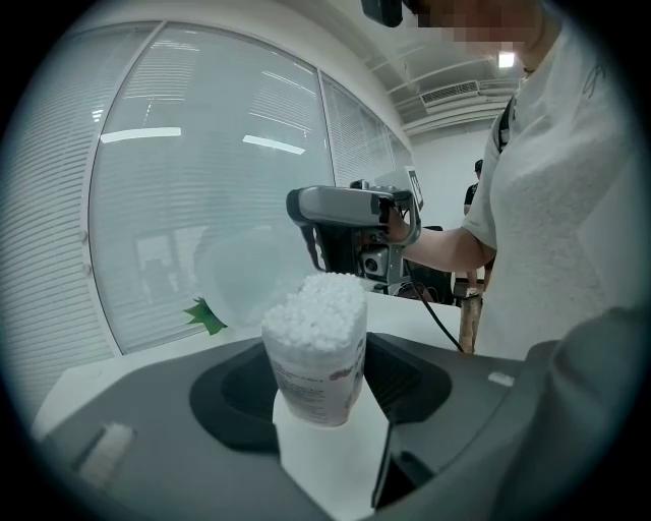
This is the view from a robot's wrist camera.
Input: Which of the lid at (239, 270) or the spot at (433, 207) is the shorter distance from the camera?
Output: the lid at (239, 270)
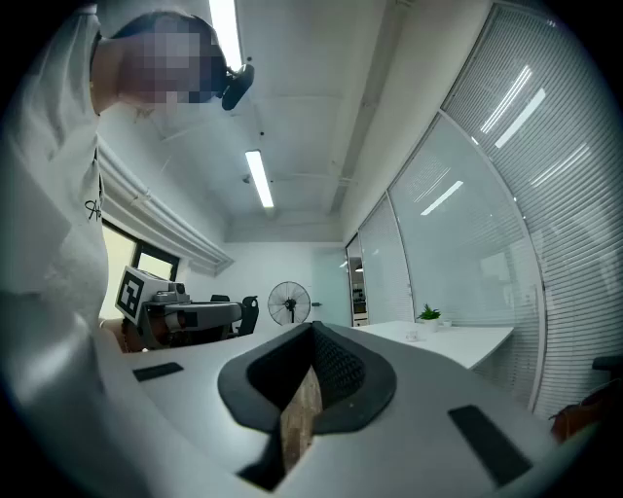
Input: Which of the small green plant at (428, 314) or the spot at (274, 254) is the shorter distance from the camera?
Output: the small green plant at (428, 314)
